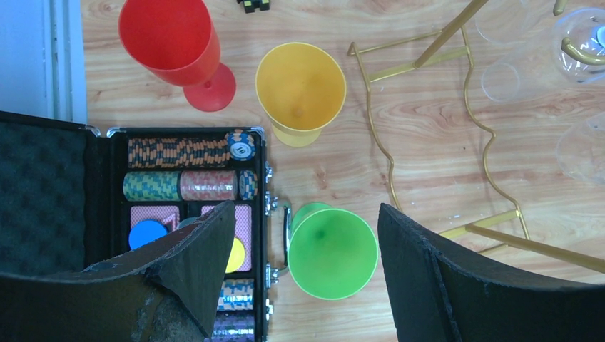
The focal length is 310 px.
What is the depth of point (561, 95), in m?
0.472
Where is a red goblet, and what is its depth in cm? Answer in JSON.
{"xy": [169, 38], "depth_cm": 33.0}
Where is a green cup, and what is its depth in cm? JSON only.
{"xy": [332, 249], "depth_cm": 35.0}
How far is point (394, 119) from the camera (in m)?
0.456
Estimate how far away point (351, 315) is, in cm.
44.3
